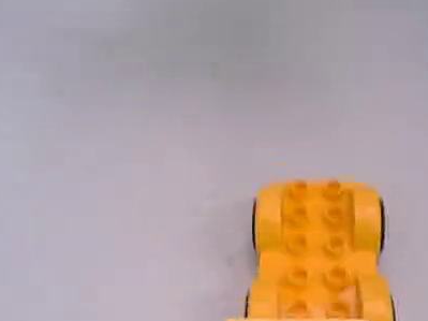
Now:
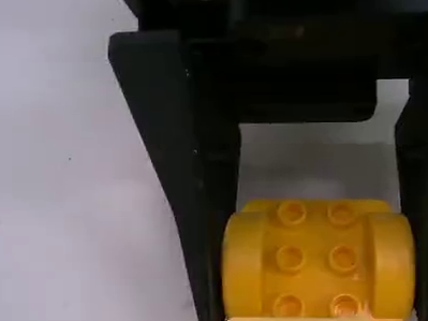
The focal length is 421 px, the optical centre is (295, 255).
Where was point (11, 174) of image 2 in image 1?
[94, 182]
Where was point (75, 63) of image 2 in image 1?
[134, 105]
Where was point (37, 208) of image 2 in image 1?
[115, 204]
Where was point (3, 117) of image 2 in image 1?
[84, 144]
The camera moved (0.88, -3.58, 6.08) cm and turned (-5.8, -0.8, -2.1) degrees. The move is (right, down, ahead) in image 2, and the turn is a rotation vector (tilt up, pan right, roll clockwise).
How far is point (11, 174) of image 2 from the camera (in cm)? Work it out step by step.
Match in image 1: (94, 182)
Lens distortion: too large to triangulate
Depth by eye ≈ 17.3 cm
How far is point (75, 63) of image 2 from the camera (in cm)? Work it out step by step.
Match in image 1: (134, 105)
Lens distortion: small
Without the rotation = (134, 105) rotated by (5.8, 0.8, 2.1) degrees = (140, 50)
Disparity in x = 140 - 75 = 65 px
Pixels from centre = 140 - 295 = -155 px
Depth = (focal length × move right - pixels from centre × move ahead) / disparity = (421 × 0.88 - (-155) × 6.08) / 65 = (370.48 - (-942.4)) / 65 = 1312.88 / 65 = 20.2 cm
